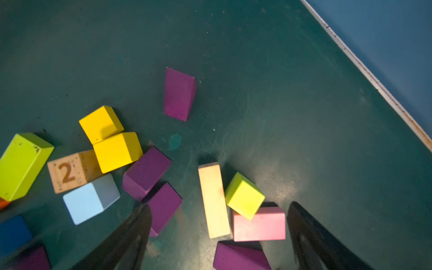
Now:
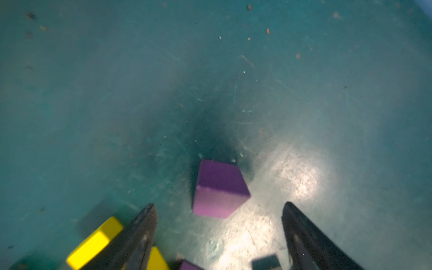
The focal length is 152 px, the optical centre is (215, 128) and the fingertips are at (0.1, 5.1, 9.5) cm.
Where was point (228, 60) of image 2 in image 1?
[199, 24]
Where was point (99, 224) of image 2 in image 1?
[103, 104]
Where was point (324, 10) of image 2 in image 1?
[257, 6]
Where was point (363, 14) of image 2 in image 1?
[279, 12]
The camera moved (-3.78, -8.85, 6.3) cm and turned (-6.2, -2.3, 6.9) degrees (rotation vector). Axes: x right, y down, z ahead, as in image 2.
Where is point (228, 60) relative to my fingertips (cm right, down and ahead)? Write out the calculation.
Same point in image 1: (199, 24)
Lens distortion: small, but non-square pixels can throw off triangulation
Depth by eye ≈ 10.9 cm
Right of the camera ≈ 0.9 cm
Down from the camera ≈ -4.6 cm
From the fingertips = (right, down, depth) - fingertips = (0.9, -4.6, 10.9) - (0.1, 5.1, 9.5) = (0.8, -9.7, 1.4) cm
Between the fingers? no
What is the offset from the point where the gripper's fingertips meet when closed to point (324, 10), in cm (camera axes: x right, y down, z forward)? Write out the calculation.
Same point in image 1: (257, 6)
Lens distortion: small
With the camera's turn undone = (257, 6) rotated by (6.2, 2.3, -6.9) degrees = (251, -31)
Shift in x = 251 - 324 = -73 px
Pixels from centre = 251 - 215 = 36 px
Depth = (focal length · move right - pixels from centre · move ahead) / shift = (152 · (-3.78) - 36 · 6.3) / (-73) = (-574.56 - 226.8) / (-73) = -801.36 / (-73) = 11.0 cm
Right of the camera ≈ 7.9 cm
Down from the camera ≈ -8.0 cm
From the fingertips = (right, down, depth) - fingertips = (7.9, -8.0, 11.0) - (0.1, 5.1, 9.5) = (7.8, -13.1, 1.5) cm
Between the fingers? no
